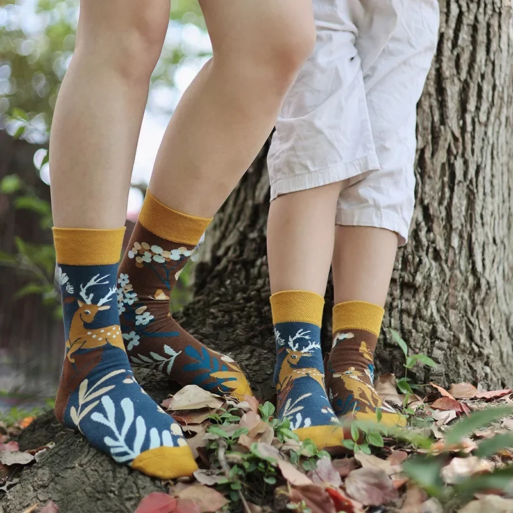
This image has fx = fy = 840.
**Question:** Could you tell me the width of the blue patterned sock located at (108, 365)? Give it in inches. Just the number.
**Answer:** 3.0

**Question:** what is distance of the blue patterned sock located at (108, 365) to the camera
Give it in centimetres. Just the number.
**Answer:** 94.4

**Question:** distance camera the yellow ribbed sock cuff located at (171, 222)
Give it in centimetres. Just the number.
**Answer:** 98.6

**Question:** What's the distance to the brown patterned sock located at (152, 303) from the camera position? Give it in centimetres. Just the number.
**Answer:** 105.1

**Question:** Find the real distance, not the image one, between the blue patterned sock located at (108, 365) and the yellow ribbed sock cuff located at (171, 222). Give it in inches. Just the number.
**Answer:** 7.1

